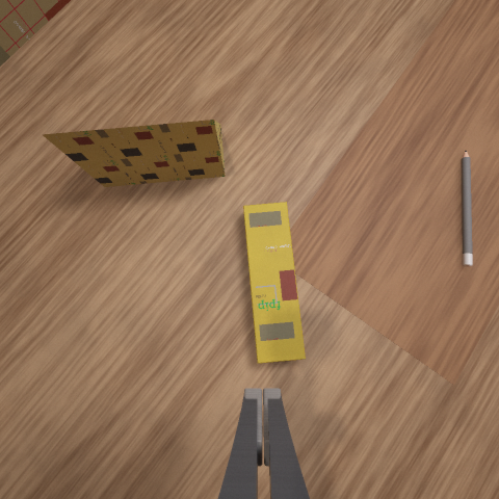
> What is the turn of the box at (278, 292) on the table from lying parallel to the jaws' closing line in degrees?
85
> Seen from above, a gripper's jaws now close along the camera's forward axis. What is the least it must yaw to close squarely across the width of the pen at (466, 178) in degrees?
83
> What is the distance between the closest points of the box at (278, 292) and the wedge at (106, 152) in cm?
5.1
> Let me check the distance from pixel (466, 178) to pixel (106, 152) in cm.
39.8
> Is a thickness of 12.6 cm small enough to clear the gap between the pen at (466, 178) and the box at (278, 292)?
Yes
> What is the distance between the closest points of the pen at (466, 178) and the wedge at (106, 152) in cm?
28.0
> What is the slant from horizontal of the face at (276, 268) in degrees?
0
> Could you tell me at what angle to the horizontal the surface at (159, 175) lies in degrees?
90
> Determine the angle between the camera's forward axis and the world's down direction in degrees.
11
